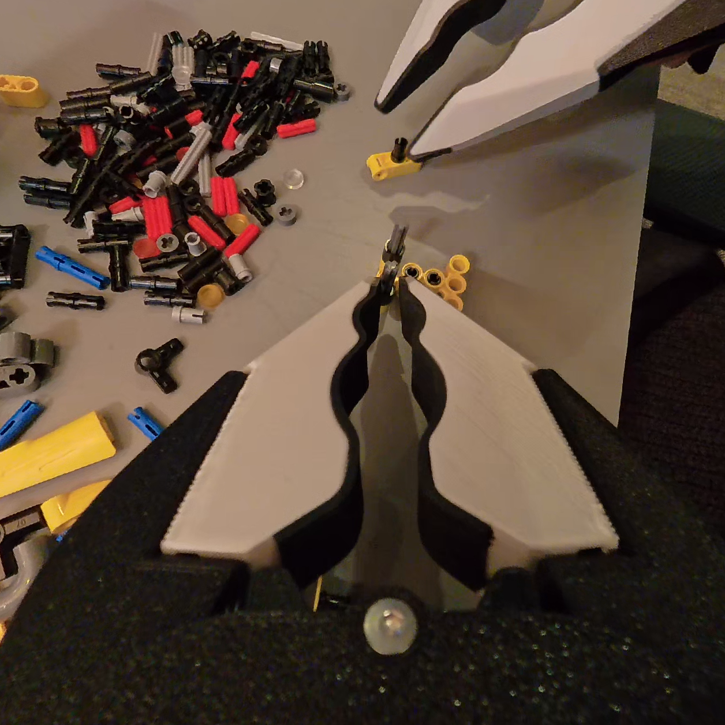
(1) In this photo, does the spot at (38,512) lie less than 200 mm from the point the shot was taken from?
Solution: yes
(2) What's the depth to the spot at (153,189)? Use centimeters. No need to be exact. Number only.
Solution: 17
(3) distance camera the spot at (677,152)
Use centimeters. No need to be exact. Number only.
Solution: 28
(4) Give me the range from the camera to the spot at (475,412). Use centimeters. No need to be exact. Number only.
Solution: 9
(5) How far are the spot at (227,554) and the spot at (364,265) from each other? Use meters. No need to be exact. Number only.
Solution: 0.13
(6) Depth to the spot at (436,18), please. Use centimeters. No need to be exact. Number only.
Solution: 14
